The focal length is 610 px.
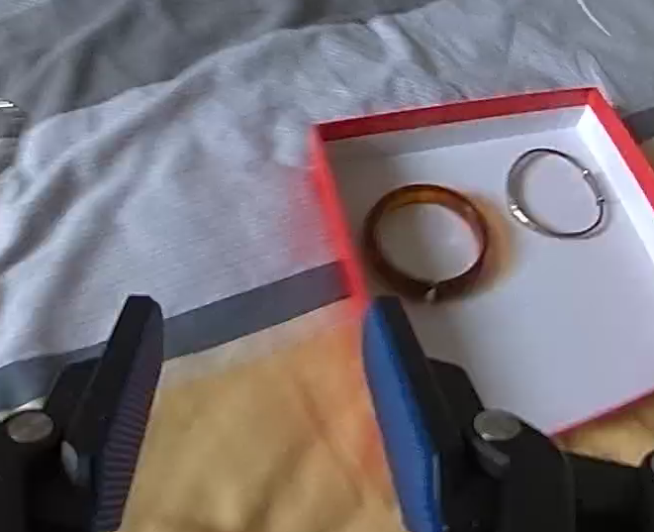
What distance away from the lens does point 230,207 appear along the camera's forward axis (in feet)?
1.15

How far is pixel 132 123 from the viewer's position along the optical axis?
0.38m

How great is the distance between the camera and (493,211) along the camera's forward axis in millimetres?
368

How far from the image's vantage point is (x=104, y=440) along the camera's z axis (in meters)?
0.08

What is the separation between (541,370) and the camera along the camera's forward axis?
31.6cm

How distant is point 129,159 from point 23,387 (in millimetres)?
160

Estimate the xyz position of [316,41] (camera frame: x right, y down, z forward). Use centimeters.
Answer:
(-0.6, -16.3, 42.2)

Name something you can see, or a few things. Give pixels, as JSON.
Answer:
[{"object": "thin silver bangle", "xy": [561, 191]}, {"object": "amber bangle", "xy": [430, 240]}]

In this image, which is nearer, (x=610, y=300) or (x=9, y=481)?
(x=9, y=481)

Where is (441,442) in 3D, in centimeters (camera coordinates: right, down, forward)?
(1.6, 2.5, 8.2)

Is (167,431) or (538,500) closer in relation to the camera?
(538,500)

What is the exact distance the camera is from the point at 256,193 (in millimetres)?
359

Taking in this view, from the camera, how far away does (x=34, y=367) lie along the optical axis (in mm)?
286

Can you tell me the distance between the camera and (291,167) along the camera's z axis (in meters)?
0.37

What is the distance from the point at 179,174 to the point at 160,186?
0.01m

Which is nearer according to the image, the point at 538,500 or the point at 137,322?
the point at 538,500

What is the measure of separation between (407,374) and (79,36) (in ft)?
1.41

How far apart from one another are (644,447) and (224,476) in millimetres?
217
